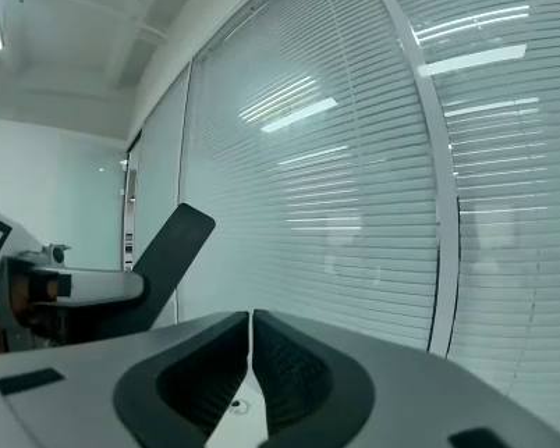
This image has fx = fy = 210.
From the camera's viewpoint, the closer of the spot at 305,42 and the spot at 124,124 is the spot at 305,42.
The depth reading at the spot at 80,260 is 191.2 cm.
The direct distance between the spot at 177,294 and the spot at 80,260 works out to 209.2 cm.
